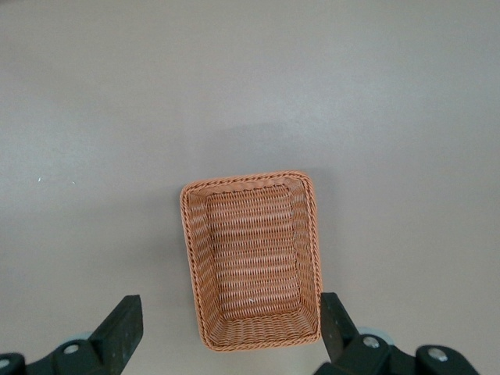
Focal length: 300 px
Does the ray from the fingers go within 2 inches of the basket at [251, 233]? Yes or no?
Answer: no
Distance the end effector must still advance to come level with the basket at [251, 233]?
Answer: 17.3 inches
